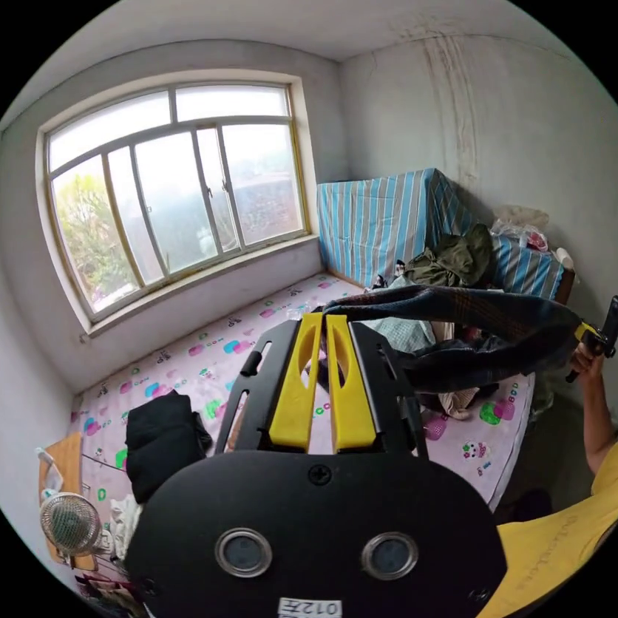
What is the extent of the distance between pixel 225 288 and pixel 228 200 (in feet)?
2.63

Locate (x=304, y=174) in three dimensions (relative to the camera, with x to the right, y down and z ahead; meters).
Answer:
(-0.045, -1.331, 1.839)

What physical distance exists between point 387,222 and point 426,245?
0.34m

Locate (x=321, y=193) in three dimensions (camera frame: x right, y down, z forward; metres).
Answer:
(0.115, -1.061, 1.757)

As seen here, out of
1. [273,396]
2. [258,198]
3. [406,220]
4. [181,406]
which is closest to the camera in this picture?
[273,396]

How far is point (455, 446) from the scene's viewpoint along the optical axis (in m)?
0.61

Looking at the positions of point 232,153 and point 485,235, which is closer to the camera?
point 485,235

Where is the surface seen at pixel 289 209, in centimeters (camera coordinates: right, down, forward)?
(-20.6, -103.5, 204.1)

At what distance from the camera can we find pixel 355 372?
0.08m

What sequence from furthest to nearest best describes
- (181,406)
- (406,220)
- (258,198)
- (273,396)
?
(258,198) > (406,220) > (181,406) > (273,396)

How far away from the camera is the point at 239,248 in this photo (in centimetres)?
187.8

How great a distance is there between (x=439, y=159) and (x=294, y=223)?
153.4cm

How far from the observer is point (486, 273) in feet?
3.09

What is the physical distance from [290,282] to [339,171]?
1259mm

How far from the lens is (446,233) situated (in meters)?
1.14

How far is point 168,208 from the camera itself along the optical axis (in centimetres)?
139.5

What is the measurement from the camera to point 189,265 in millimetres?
1654

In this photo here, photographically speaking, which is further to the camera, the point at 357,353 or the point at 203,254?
the point at 203,254

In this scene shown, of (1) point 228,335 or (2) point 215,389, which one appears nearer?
(2) point 215,389

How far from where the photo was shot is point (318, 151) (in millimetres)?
1644

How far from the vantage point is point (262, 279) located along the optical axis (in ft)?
6.38

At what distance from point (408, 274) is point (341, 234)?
0.92 m

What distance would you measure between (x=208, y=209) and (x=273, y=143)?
906mm
